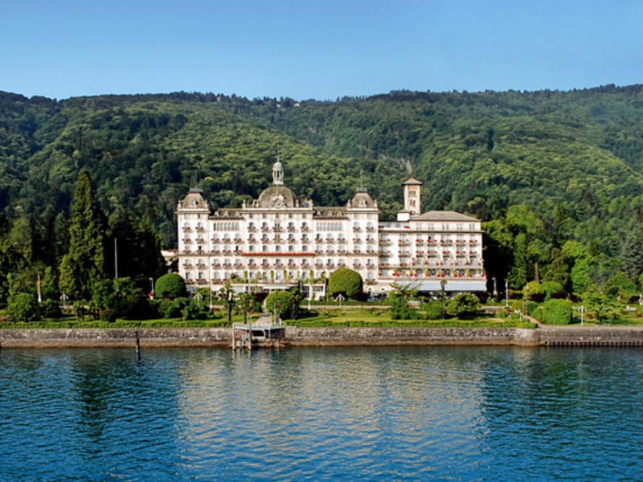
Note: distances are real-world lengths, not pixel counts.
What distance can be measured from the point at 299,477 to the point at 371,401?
57.8ft

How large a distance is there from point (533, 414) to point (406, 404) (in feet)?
31.3

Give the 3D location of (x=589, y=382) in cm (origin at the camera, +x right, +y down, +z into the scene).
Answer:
(2320, 1229, 6939)

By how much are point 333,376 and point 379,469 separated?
24.1 meters

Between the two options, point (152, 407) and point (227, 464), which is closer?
point (227, 464)

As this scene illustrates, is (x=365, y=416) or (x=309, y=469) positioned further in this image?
(x=365, y=416)

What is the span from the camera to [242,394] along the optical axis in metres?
65.0

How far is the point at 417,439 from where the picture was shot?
5355 cm

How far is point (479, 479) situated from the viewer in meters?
46.6

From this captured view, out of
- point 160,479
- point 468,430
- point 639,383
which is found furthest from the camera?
point 639,383

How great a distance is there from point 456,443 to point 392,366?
77.7ft

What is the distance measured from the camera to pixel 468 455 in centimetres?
5064

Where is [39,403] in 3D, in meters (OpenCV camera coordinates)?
(-22.03, 12.73, 62.76)

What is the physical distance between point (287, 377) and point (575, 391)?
24534 mm

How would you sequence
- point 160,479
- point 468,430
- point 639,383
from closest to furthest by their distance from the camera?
point 160,479 → point 468,430 → point 639,383

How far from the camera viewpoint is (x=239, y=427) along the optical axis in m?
56.1

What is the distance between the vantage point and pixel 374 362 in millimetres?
78613

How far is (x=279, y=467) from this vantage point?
48128 mm

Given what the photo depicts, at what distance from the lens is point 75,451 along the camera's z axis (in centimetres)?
5181

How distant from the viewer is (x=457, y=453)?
167 feet

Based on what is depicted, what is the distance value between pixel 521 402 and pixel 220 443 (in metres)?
24.5

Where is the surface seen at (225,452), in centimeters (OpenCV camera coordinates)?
(-609, 1344, 5089)

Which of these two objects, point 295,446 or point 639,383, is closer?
point 295,446
